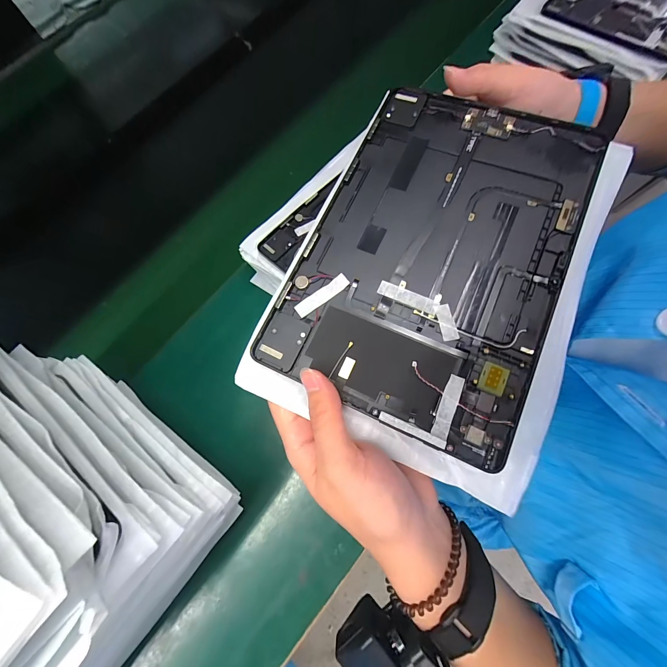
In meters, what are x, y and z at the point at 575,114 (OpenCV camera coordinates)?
(0.201, -0.182, 0.251)

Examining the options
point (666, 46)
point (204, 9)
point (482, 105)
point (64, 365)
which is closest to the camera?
point (482, 105)

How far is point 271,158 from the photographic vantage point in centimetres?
54.3

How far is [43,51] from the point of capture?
612 millimetres

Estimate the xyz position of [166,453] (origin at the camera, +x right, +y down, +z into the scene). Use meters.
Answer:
(-0.138, 0.099, 0.249)

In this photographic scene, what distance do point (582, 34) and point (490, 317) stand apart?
0.451 meters

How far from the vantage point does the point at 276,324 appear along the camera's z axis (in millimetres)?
205

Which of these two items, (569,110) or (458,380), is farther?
(569,110)

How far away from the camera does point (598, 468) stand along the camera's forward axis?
0.186 m

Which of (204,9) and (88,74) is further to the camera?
(204,9)

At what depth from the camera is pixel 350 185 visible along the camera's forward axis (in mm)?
234

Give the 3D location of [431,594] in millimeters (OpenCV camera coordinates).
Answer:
(53, 143, 165)

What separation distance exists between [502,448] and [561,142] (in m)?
0.228

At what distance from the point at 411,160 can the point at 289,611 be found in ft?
1.441

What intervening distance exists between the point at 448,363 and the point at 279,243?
240mm

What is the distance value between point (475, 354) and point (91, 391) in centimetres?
30.5

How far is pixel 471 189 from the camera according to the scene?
0.224 metres

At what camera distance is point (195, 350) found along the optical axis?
397mm

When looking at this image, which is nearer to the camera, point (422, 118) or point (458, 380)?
point (458, 380)

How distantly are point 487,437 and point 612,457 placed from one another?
3.01 inches

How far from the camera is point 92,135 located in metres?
0.790

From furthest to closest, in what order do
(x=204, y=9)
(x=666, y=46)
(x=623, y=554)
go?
(x=204, y=9)
(x=666, y=46)
(x=623, y=554)

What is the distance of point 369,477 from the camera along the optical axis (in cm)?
15.7
